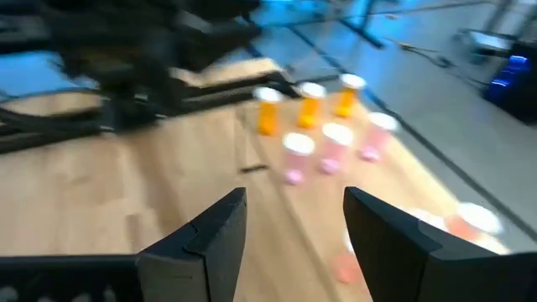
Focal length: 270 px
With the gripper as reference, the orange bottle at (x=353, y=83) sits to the right.
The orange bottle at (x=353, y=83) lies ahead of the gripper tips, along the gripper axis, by twenty-nine centimetres.
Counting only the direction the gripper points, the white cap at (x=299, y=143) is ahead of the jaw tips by eighteen centimetres.
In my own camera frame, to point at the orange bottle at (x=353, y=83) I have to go up.
